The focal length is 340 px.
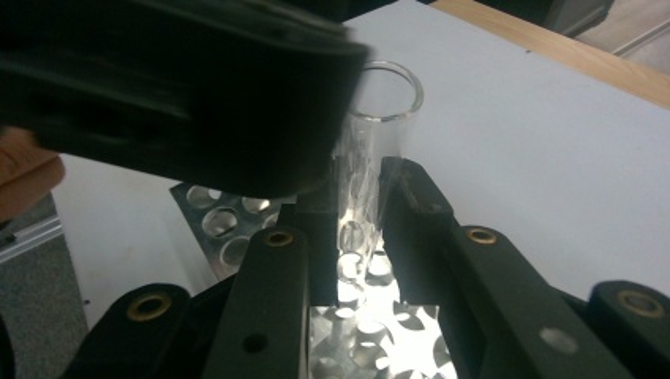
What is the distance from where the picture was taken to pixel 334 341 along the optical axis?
0.447 feet

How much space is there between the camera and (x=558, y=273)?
0.739ft

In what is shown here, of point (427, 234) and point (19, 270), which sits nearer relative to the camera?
point (427, 234)

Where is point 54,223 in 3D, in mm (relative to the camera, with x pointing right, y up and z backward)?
(-915, -108, -1114)

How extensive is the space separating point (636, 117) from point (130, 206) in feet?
1.491

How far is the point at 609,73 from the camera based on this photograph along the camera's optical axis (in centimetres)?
39.3

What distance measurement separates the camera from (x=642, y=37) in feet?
5.556

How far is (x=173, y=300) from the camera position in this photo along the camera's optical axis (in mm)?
62

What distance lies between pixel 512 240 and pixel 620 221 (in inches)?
3.24

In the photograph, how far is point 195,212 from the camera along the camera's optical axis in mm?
181

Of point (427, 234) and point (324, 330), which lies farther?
point (324, 330)

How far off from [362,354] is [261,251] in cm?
8.5

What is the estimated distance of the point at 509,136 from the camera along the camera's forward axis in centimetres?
30.9

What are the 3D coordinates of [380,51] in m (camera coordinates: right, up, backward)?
(0.055, 0.167, -0.409)

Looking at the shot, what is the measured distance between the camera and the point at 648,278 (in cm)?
22.0

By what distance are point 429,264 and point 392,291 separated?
6.3 cm
